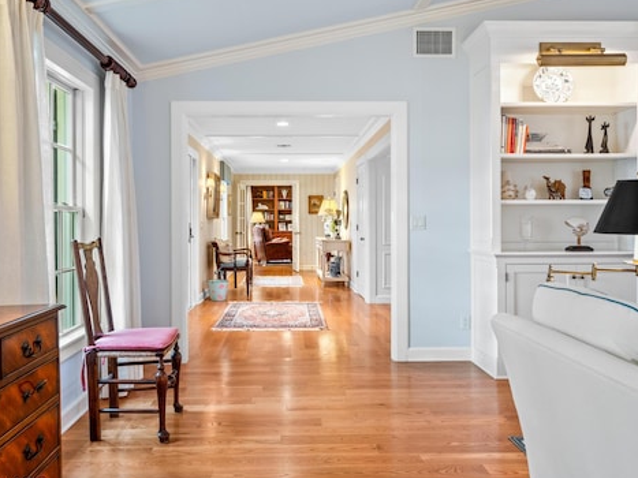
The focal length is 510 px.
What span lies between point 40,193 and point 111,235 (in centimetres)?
118

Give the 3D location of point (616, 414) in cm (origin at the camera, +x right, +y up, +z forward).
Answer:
(70, -41, 125)

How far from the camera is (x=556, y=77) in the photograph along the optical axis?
4.05 meters

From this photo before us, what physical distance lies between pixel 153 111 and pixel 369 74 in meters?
1.82

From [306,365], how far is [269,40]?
2.64m

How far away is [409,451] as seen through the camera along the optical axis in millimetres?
2665

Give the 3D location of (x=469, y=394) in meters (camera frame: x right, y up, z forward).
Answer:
(1.02, -1.05, 3.54)

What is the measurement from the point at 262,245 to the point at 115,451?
9.45 m

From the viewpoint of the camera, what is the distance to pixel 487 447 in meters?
2.73

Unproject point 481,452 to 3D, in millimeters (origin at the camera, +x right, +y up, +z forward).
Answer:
(824, -1086, 2670)

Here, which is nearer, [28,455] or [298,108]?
[28,455]

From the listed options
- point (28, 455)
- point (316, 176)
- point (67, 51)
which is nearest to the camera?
point (28, 455)

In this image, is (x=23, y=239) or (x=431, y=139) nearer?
(x=23, y=239)

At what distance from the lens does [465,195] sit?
428cm

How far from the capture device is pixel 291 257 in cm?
1291

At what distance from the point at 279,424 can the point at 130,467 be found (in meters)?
0.86

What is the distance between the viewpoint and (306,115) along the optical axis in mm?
4277

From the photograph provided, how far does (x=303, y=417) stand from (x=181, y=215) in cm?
199

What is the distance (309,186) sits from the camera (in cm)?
1210

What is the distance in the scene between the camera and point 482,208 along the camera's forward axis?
403cm

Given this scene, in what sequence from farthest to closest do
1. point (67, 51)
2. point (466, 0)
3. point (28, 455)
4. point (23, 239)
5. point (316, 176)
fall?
point (316, 176) → point (466, 0) → point (67, 51) → point (23, 239) → point (28, 455)

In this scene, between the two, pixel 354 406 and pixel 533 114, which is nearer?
pixel 354 406

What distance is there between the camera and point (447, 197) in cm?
428
